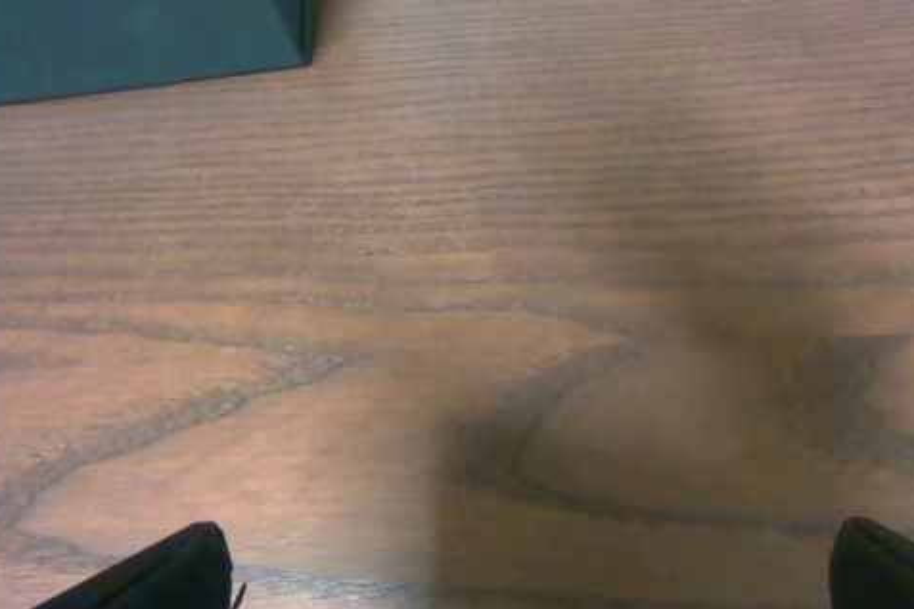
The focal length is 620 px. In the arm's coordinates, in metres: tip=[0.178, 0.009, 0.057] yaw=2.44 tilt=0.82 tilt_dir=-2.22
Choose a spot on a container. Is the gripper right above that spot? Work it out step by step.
Container: pixel (108, 48)
Going straight down, the gripper lands at: (534, 581)
Gap right in the picture ≈ -0.141 m
Gap up in the picture ≈ 0.162 m
Picture right, in the arm's axes = (cos(yaw), sin(yaw)) = (cos(2.44), sin(2.44)) = (-0.764, 0.645)
Picture up, in the arm's axes = (-sin(yaw), cos(yaw)) = (-0.645, -0.764)
Move = gap right * picture right + gap up * picture up = -0.141 * (-0.764, 0.645) + 0.162 * (-0.645, -0.764) = (0.003, -0.215) m
New position = tip + move = (0.178, 0.009) + (0.003, -0.215) = (0.181, -0.206) m
Distance to move = sqrt(0.003^2 + (-0.215)^2) = 0.215 m
Lined up (within 0.02 m)? 0.215 >= 0.02, so no
